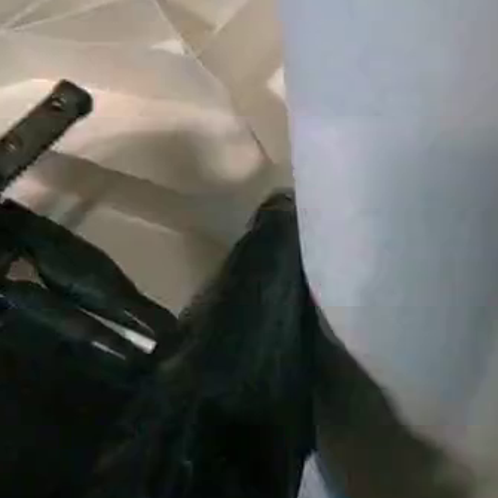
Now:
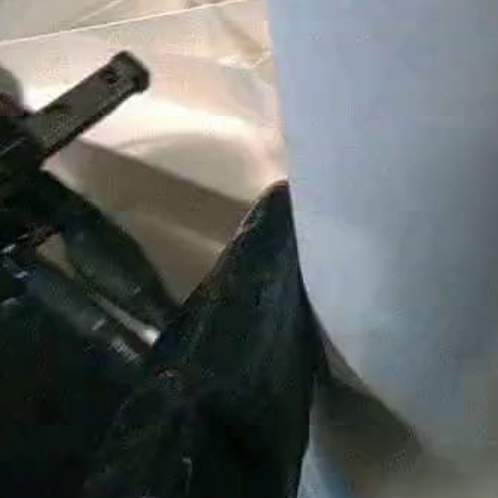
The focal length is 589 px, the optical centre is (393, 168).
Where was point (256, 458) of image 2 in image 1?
on the gripper
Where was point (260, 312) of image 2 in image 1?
on the gripper
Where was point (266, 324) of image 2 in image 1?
on the gripper
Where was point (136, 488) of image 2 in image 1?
on the gripper
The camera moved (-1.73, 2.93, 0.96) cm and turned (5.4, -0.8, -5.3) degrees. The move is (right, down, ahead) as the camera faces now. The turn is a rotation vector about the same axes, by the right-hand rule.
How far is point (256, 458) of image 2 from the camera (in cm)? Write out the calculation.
In image 1: it moves with the camera, so can't triangulate
Depth by eye ≈ 6.0 cm
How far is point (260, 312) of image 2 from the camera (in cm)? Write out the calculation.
In image 1: it moves with the camera, so can't triangulate
Depth by eye ≈ 6.5 cm
